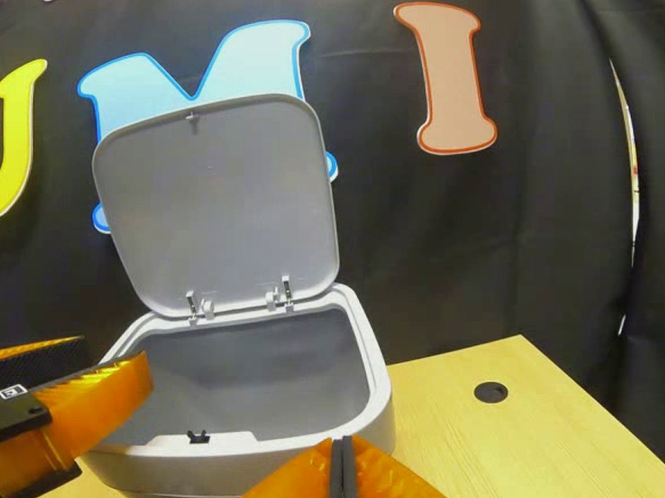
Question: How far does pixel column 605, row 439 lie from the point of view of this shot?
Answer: 34.5 cm

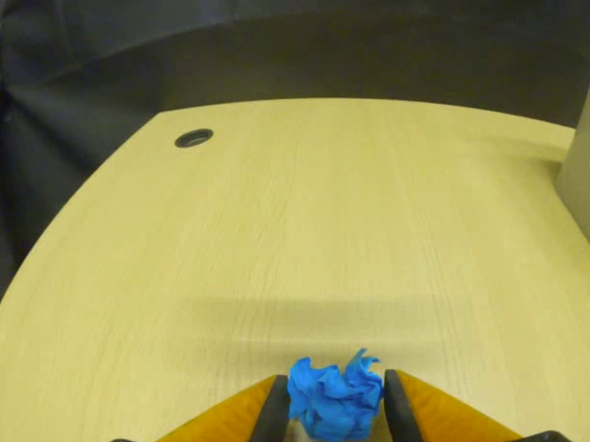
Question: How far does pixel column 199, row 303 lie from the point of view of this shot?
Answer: 21.7 cm

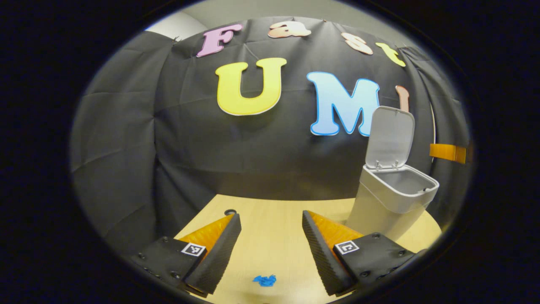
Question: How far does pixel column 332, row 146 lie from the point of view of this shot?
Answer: 54.0 cm

